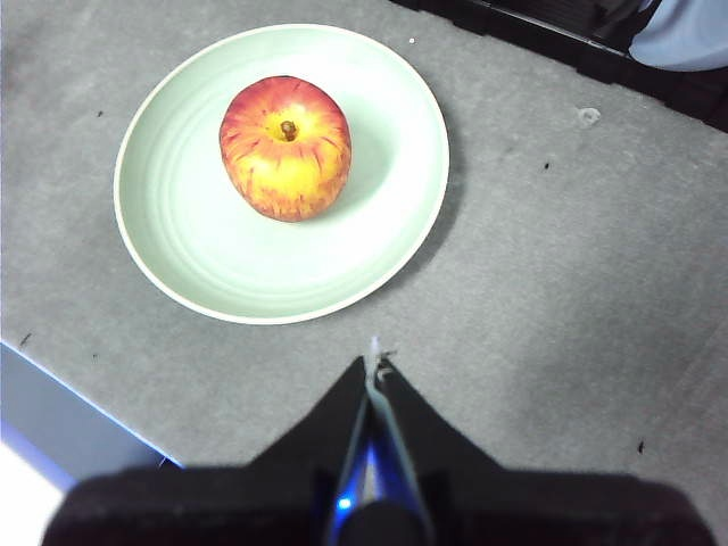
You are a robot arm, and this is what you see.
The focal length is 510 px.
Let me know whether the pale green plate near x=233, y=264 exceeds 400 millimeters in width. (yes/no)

no

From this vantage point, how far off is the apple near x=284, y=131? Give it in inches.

10.2 inches

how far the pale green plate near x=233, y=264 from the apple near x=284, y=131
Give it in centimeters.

8.8 centimeters

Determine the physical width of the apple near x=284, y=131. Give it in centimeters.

6.6 centimeters

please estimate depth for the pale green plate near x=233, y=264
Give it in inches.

11.9 inches

